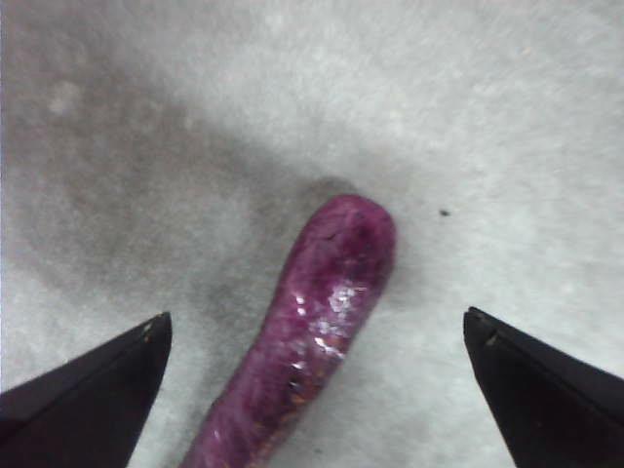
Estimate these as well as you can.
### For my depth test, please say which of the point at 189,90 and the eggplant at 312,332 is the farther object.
The point at 189,90.

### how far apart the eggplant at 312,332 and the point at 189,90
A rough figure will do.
119 millimetres.

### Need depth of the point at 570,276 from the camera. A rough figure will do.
188 millimetres.

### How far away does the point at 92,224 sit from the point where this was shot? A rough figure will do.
206 millimetres.

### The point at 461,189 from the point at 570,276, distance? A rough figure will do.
59 millimetres.

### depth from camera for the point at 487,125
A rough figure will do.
185 millimetres.

